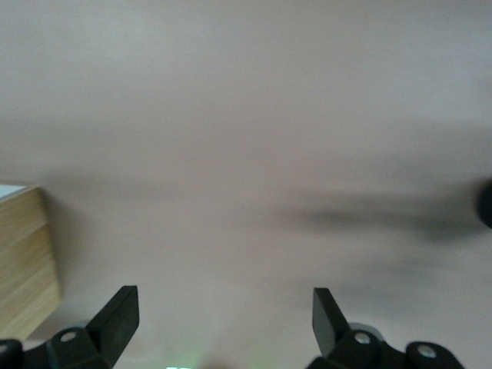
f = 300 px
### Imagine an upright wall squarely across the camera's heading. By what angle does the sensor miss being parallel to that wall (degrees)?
71 deg

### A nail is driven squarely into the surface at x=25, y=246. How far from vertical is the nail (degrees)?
87 deg

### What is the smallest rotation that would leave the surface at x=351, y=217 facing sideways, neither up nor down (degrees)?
90 deg

